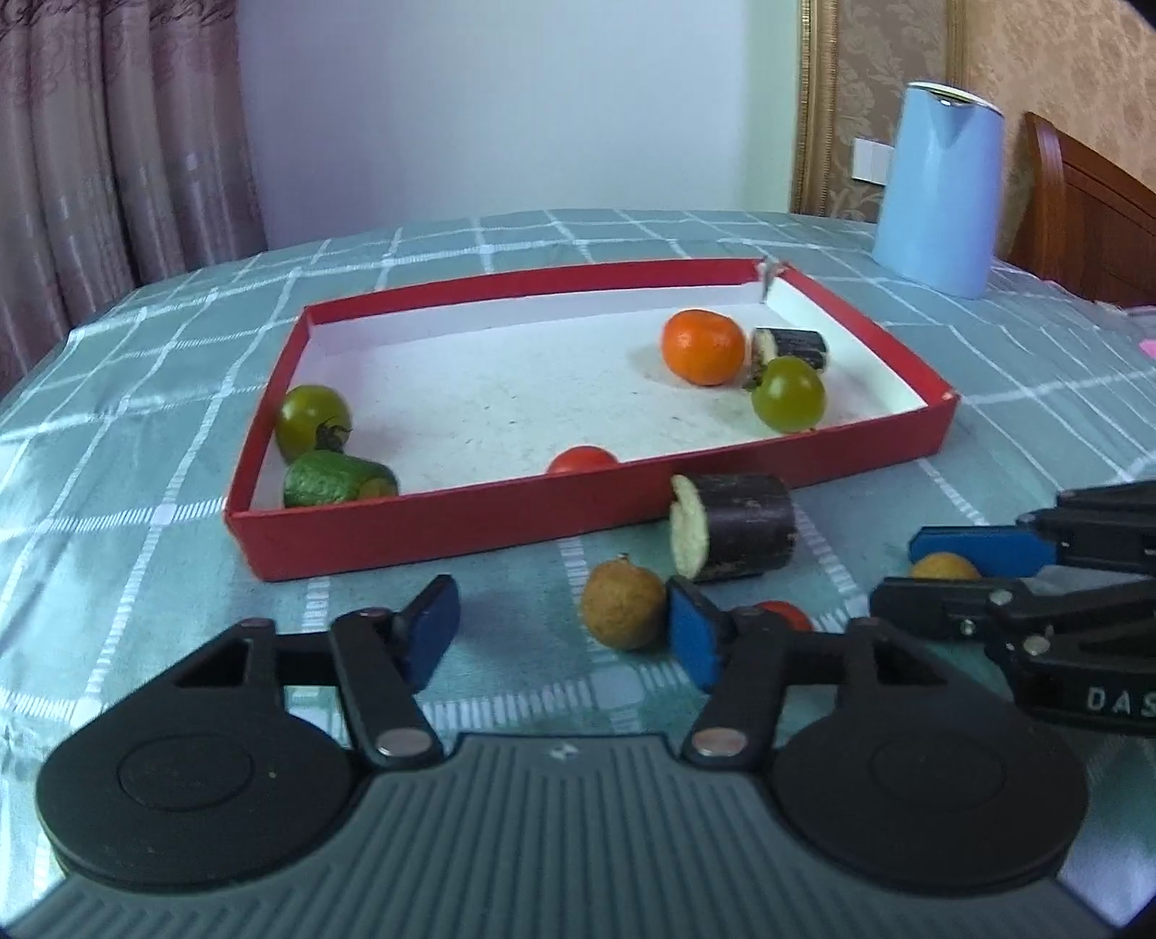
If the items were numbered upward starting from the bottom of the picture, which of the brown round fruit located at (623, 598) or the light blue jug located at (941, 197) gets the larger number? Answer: the light blue jug
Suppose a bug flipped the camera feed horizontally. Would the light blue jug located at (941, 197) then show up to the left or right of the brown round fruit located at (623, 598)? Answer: left
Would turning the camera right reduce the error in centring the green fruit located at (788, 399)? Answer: yes
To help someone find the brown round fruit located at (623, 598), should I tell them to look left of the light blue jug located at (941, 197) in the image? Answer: yes
